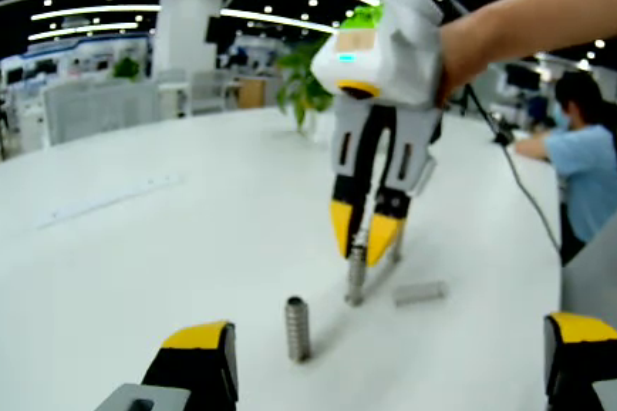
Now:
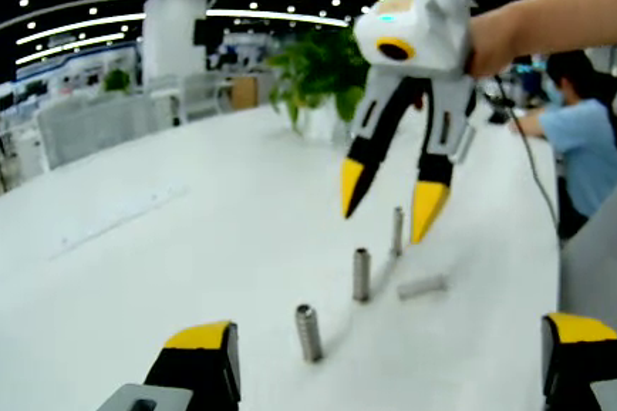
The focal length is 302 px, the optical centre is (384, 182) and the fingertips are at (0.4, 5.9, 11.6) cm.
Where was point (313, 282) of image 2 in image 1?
[306, 279]
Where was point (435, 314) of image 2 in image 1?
[432, 320]
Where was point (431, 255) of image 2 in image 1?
[430, 262]
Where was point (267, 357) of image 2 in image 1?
[254, 351]
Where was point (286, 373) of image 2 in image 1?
[275, 369]
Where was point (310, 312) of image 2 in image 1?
[301, 307]
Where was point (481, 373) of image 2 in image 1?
[478, 379]
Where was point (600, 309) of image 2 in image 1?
[603, 314]
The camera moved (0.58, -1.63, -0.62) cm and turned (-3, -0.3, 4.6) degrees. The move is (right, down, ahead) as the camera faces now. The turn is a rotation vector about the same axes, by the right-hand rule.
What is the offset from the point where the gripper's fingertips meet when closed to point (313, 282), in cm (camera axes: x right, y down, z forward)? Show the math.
Match in image 1: (306, 279)
Lens distortion: small
Without the rotation = (306, 279) rotated by (3, 0.3, -4.6) degrees = (316, 267)
Disparity in y = 267 - 282 = -15 px
Pixels from centre = 267 - 182 = 85 px
Depth = (focal length * move down - pixels from centre * move ahead) / disparity = (302 * (-1.63) - 85 * (-0.62)) / (-15) = (-492.26 - (-52.7)) / (-15) = -439.56 / (-15) = 29.3 cm
Right of the camera ~ -7.3 cm
Down from the camera ~ 10.2 cm
Offset = (right, down, depth) - fingertips = (-7.3, 10.2, 29.3) - (0.4, 5.9, 11.6) = (-7.7, 4.3, 17.7) cm
Between the fingers? no
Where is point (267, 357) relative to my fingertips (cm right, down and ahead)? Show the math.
Match in image 1: (254, 351)
Lens distortion: too large to triangulate
Depth ~ 20.0 cm
Right of the camera ~ -9.3 cm
Down from the camera ~ 14.0 cm
Offset = (right, down, depth) - fingertips = (-9.3, 14.0, 20.0) - (0.4, 5.9, 11.6) = (-9.7, 8.1, 8.4) cm
Between the fingers? no
